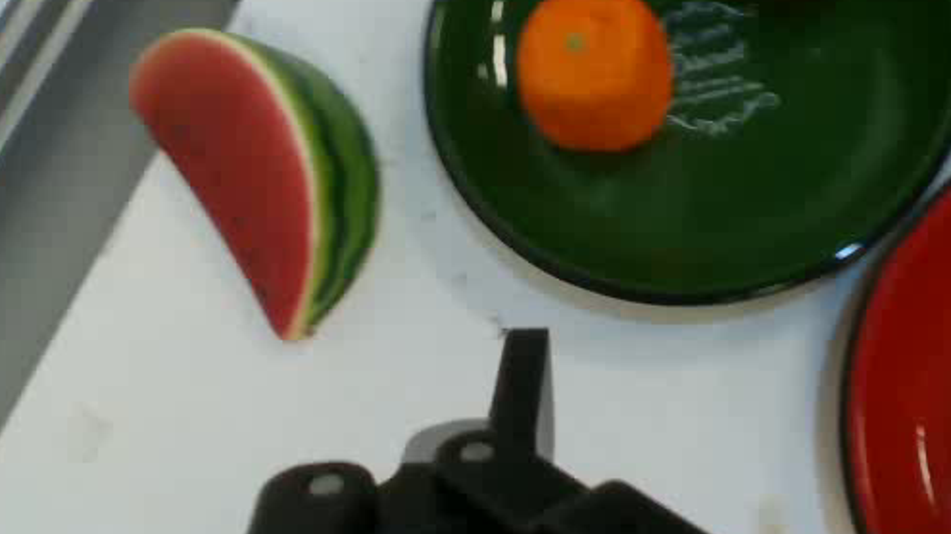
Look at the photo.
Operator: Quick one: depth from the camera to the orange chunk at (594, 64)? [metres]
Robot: approximately 0.451 metres
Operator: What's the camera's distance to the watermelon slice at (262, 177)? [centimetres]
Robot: approximately 47.1 centimetres
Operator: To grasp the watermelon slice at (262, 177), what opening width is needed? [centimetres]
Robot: approximately 7.6 centimetres
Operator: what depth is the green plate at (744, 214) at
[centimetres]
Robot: approximately 46.7 centimetres
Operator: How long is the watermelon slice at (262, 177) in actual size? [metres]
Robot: approximately 0.124 metres
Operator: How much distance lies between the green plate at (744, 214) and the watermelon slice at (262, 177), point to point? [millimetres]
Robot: approximately 195 millimetres
